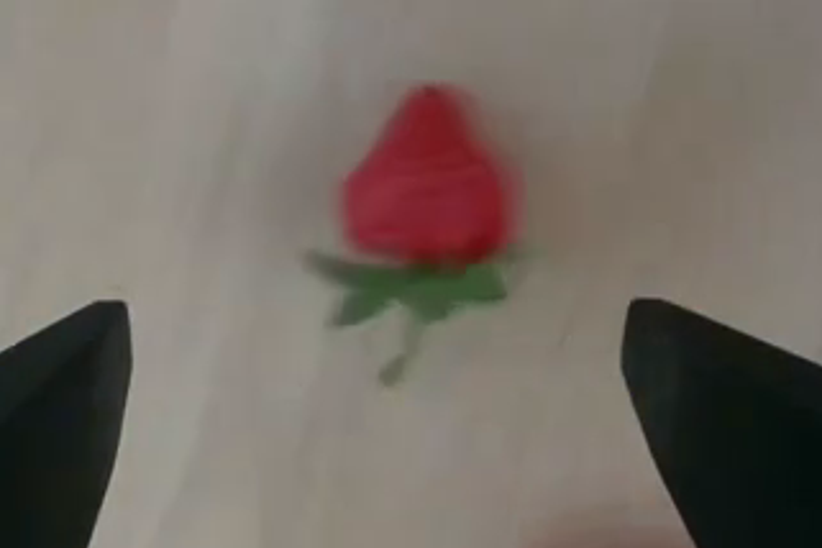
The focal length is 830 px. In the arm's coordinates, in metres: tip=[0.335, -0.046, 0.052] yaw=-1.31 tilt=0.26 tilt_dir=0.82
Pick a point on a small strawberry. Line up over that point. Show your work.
Small strawberry: pixel (428, 193)
Spot straight below the gripper: (399, 262)
Gap right in the picture: about 0.005 m
Gap up in the picture: about 0.014 m
Picture right, in the arm's axes = (cos(yaw), sin(yaw)) = (cos(-1.31), sin(-1.31)) = (0.258, -0.966)
Picture up, in the arm's axes = (-sin(yaw), cos(yaw)) = (0.966, 0.258)
Move = gap right * picture right + gap up * picture up = 0.005 * (0.258, -0.966) + 0.014 * (0.966, 0.258) = (0.015, -0.001) m
Goal = tip + move = (0.335, -0.046) + (0.015, -0.001) = (0.350, -0.047) m
Distance to move = sqrt(0.015^2 + (-0.001)^2) = 0.015 m
Lined up already (within 0.02 m)? 0.015 < 0.02, so yes
